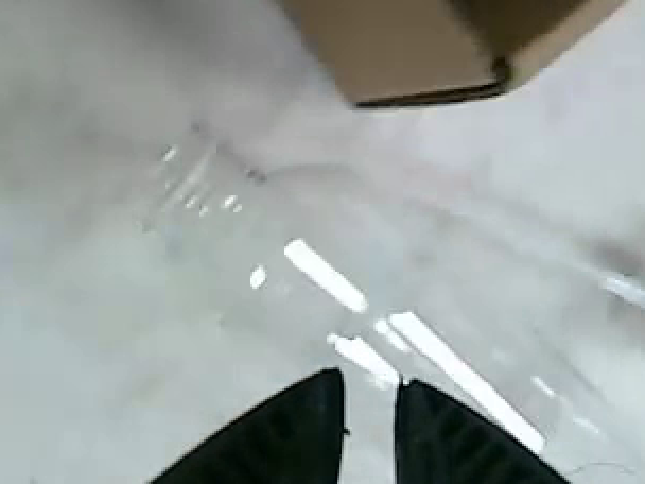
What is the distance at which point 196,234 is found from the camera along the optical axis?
18.3cm

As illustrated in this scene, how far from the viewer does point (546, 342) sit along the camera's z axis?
22.0 cm

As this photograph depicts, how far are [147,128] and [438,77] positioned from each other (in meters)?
0.055

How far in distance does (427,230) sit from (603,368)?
2.39 inches

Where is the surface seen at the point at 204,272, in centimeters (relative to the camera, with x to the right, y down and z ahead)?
(-2.2, 0.6, 18.4)

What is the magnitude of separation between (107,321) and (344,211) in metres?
0.052

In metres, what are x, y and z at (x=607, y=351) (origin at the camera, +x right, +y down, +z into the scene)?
(0.070, 0.027, 0.227)

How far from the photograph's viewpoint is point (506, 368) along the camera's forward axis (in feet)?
0.710

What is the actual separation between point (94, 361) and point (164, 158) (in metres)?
0.039

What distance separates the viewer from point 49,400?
173 mm

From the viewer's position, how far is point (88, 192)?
6.89 inches

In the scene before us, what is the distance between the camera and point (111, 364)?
177 mm

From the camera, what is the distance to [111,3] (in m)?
0.177

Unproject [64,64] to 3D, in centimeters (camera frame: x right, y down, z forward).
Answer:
(-4.4, -3.0, 17.4)

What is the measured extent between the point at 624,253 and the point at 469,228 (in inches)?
1.80

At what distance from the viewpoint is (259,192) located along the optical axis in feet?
0.620

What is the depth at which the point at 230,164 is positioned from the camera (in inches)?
7.31
